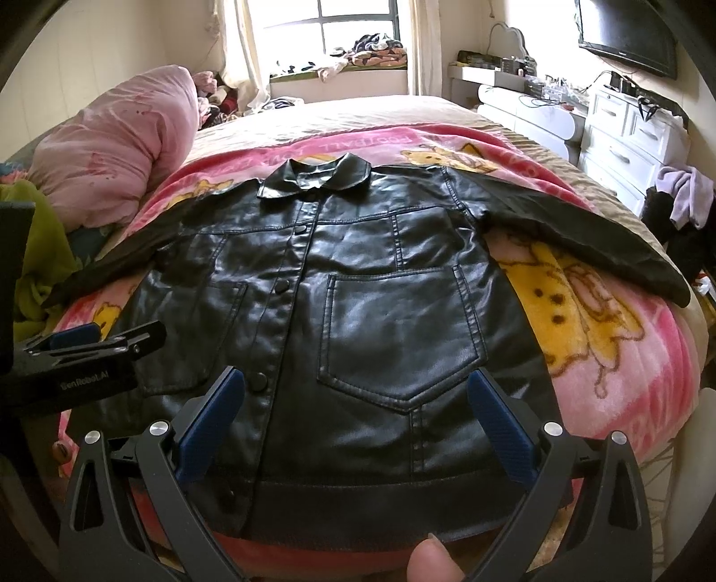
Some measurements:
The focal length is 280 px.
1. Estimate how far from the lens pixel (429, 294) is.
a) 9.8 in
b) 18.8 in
a
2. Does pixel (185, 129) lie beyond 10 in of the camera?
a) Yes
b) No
a
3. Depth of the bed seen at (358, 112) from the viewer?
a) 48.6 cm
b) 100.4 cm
b
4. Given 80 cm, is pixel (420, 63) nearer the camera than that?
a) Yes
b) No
b
